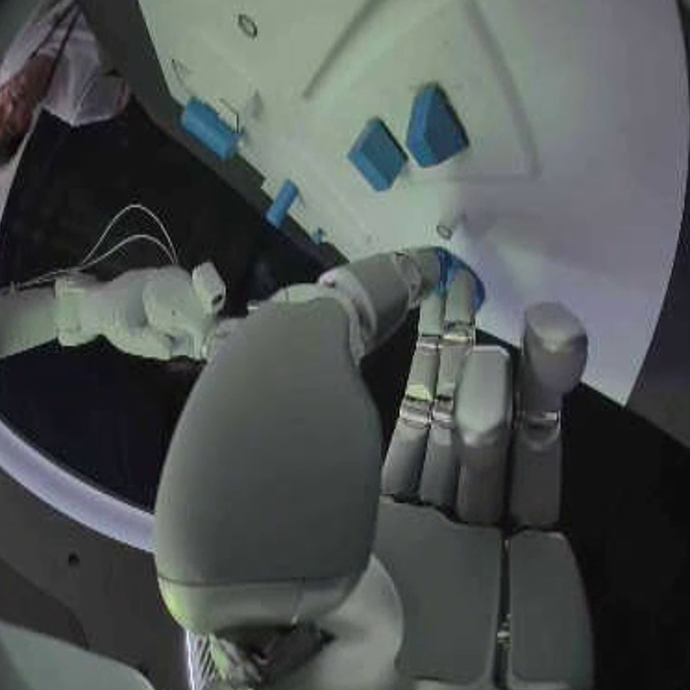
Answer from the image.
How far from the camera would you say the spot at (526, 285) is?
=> That's 12.2 cm.
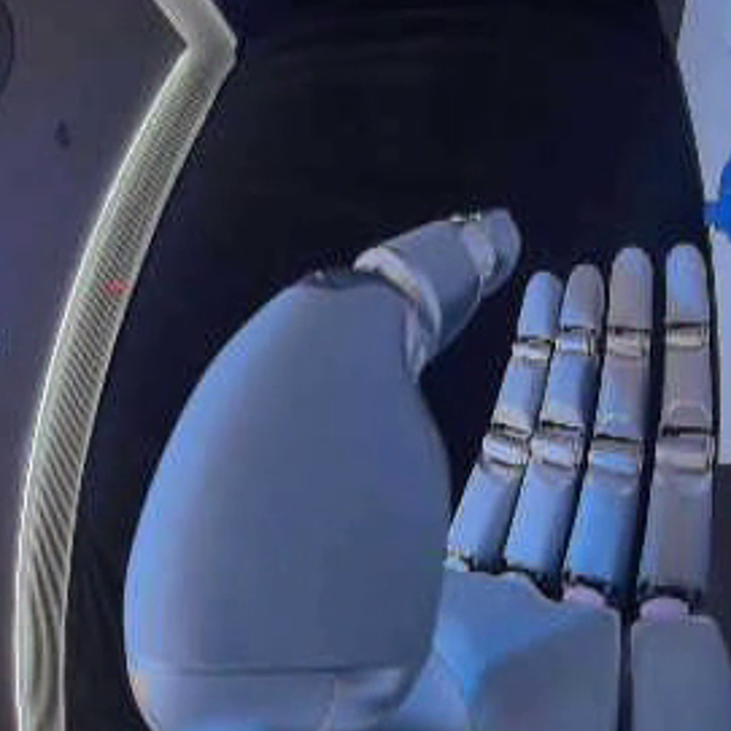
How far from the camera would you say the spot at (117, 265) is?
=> That's 123.6 cm.
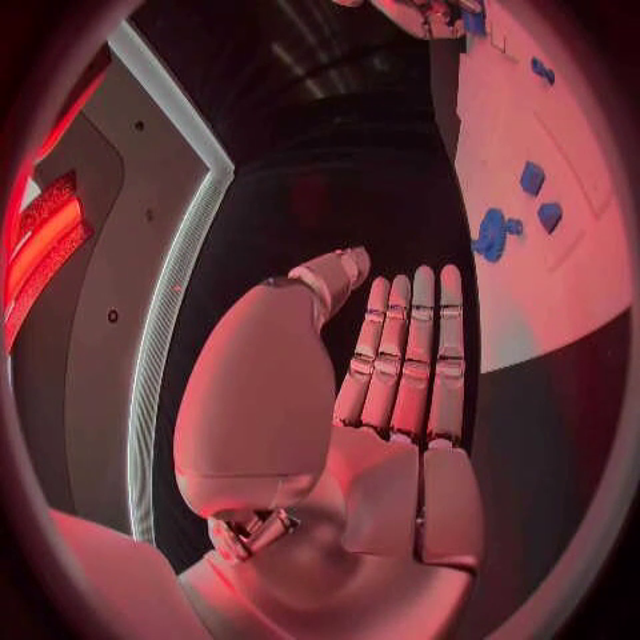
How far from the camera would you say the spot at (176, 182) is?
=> That's 104.1 cm.
